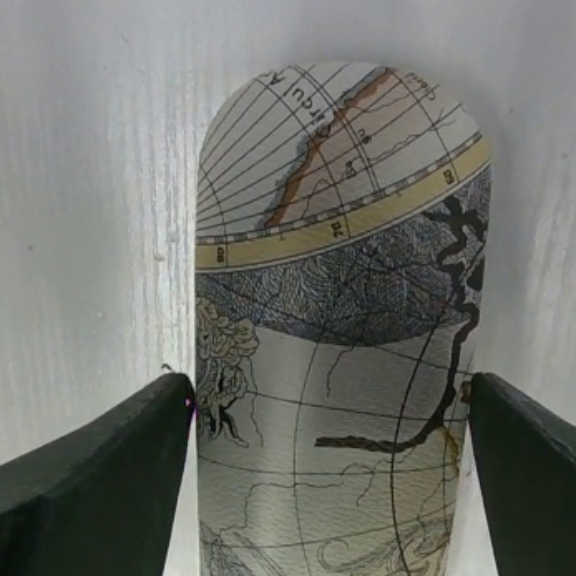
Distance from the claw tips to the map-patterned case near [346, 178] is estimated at 5cm.
